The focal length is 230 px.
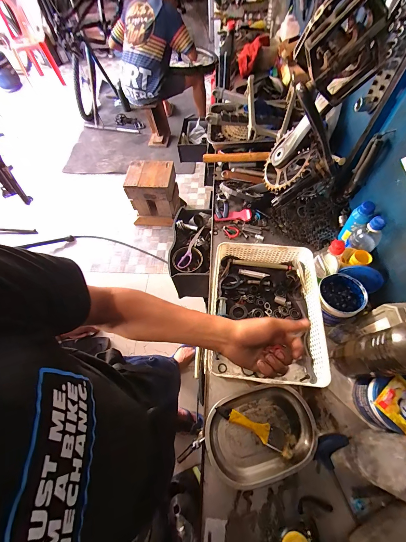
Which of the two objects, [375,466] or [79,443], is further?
[375,466]

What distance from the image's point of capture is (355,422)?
1.612 feet

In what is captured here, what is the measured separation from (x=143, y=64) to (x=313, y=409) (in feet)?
7.478

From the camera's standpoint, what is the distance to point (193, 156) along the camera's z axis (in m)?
1.461

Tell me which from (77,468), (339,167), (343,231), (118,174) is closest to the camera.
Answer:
(77,468)

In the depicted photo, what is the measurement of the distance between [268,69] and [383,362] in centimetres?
140.1

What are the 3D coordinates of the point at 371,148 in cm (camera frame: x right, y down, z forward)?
(42.4, -30.7, 58.8)

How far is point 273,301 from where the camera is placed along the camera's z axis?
614 mm

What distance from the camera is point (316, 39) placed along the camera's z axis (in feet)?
1.013

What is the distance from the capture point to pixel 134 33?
64.00 inches

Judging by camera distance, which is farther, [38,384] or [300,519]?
[300,519]

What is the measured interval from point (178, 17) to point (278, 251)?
2013mm

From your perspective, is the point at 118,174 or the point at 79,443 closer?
the point at 79,443

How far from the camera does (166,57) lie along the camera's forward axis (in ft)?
5.832

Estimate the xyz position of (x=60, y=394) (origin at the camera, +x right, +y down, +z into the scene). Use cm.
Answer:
(-13.5, 11.6, 22.1)

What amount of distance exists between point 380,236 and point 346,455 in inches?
19.03

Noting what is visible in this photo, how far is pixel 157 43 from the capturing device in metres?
1.647

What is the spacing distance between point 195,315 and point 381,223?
1.546ft

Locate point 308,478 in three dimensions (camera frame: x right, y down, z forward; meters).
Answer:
(0.207, 0.407, 0.458)

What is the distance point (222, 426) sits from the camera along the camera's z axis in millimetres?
507

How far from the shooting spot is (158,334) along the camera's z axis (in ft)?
1.332

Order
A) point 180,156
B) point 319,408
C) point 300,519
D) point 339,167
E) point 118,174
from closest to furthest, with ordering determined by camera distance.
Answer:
1. point 300,519
2. point 319,408
3. point 339,167
4. point 180,156
5. point 118,174

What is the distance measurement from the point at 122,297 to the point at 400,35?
30.92 inches
